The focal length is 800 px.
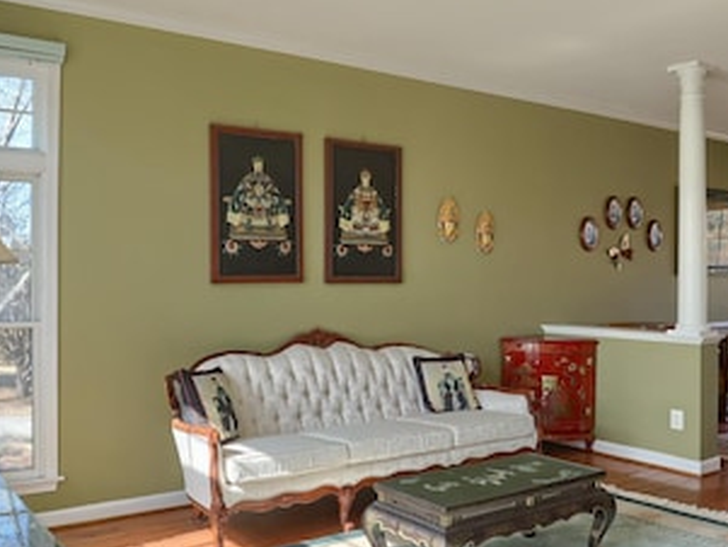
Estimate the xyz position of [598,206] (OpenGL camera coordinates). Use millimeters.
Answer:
(2020, 568, -6844)

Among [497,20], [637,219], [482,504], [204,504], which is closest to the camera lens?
[482,504]

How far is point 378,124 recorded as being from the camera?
5.39 metres

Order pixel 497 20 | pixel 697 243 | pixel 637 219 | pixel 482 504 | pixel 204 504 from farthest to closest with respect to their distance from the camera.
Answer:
pixel 637 219
pixel 697 243
pixel 497 20
pixel 204 504
pixel 482 504

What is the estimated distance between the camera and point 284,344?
4.87 m

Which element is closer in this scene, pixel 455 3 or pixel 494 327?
pixel 455 3

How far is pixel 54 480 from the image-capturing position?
13.4ft

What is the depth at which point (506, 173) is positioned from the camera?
20.1 ft

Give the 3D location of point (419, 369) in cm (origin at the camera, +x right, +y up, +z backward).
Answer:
(35, -60, -496)

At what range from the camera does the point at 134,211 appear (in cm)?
436

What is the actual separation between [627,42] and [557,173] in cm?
167

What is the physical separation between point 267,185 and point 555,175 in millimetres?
2703

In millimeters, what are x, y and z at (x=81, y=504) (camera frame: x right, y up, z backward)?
(-1481, -1214, -4182)

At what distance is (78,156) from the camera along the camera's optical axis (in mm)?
4185

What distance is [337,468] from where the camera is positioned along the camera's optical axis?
3964 mm

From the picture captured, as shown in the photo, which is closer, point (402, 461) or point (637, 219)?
point (402, 461)

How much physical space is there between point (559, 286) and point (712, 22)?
99.7 inches

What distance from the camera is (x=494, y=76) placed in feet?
19.0

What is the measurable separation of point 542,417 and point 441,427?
1.62 m

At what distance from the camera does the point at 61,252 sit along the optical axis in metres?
4.13

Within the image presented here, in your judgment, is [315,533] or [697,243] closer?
[315,533]

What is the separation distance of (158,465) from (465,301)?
8.27ft

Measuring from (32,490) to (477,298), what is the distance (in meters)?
3.28
